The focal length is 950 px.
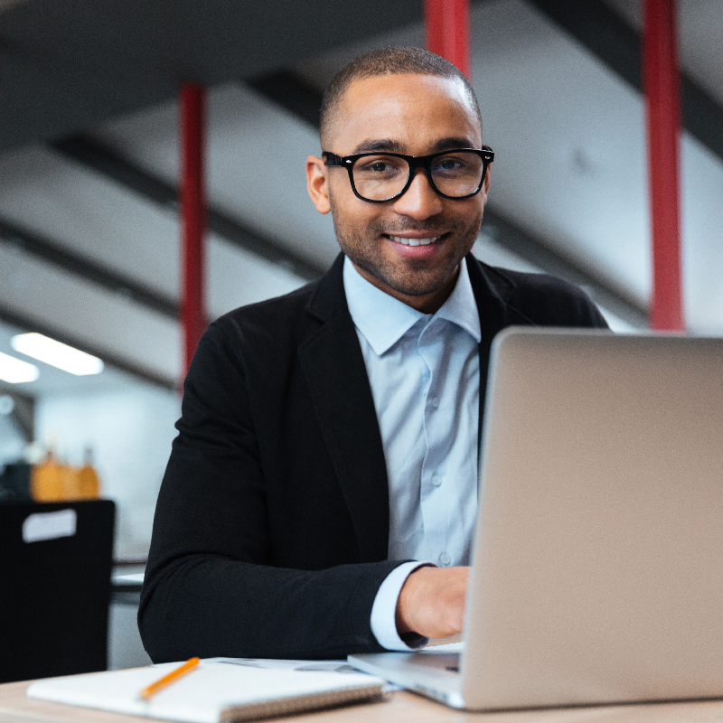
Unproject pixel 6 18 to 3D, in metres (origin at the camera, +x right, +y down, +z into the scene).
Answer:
(-1.67, -1.62, 4.47)

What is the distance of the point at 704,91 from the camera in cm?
465

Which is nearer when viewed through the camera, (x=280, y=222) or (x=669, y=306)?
(x=669, y=306)

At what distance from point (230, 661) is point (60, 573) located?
3.66 ft

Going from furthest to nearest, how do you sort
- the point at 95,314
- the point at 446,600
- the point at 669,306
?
the point at 95,314 > the point at 669,306 > the point at 446,600

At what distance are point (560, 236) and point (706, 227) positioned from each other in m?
0.96

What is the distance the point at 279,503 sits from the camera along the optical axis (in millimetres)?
1143

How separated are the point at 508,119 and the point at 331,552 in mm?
4389

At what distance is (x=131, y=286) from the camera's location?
798cm

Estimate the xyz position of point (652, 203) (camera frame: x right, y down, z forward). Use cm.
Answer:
(119, -65, 388)

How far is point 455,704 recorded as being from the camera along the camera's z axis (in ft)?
1.95

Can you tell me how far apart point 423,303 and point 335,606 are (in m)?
0.55

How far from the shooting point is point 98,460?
979cm

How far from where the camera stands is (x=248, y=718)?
0.58m

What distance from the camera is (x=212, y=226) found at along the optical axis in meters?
7.02

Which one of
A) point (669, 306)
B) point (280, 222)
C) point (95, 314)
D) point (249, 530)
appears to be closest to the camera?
point (249, 530)

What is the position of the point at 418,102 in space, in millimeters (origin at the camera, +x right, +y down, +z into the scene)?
(69, -312, 1143)

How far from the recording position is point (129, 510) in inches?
365

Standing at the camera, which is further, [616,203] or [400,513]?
[616,203]

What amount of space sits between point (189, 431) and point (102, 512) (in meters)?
0.85

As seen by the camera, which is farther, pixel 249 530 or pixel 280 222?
pixel 280 222

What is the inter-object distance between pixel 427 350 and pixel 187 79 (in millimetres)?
4396

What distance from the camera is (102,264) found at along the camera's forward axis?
305 inches
